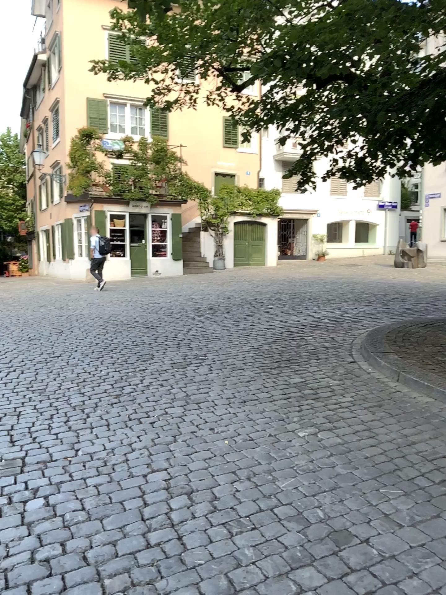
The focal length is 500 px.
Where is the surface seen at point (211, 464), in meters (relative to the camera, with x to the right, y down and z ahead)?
(-0.08, 1.08, 3.17)

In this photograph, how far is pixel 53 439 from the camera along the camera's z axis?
3.65 metres

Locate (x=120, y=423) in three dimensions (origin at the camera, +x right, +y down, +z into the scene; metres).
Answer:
(-0.82, 1.01, 3.94)

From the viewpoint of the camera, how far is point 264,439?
11.7ft

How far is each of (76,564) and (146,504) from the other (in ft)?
1.77

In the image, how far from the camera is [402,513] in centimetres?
260

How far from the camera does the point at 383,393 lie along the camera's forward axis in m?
4.49

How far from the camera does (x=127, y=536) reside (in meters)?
2.44

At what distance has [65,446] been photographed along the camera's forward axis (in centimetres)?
352

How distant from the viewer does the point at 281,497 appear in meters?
2.76

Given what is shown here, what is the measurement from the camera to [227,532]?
96.3 inches

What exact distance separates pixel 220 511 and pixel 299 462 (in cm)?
75

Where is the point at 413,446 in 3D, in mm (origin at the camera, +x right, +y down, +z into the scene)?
(1300, 1031, 3393)

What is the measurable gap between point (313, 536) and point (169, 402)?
223cm

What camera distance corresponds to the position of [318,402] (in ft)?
14.1
